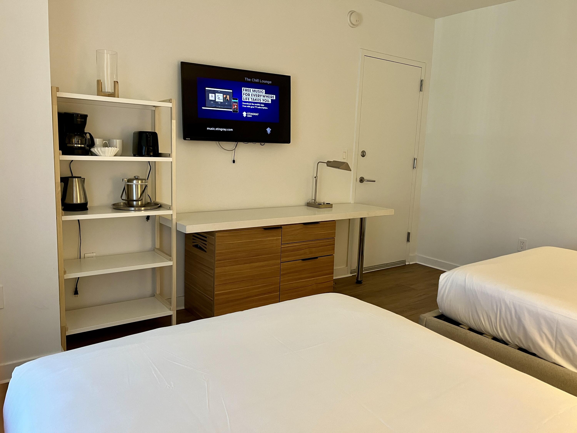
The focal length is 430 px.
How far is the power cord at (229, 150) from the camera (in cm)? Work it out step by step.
Opposite edges: (235, 143), (235, 161)
Physical span ≈ 14.1 cm
Span in the image = 161 - 143 = 18 px
Depth = focal length · physical span / span in the image = 430 · 14.1 / 18 = 336.8 cm
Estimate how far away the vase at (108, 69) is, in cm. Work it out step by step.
Opposite edges: (106, 49), (106, 95)
Physical span ≈ 26.7 cm
Span in the image = 95 - 49 = 46 px
Depth = focal length · physical span / span in the image = 430 · 26.7 / 46 = 249.6 cm
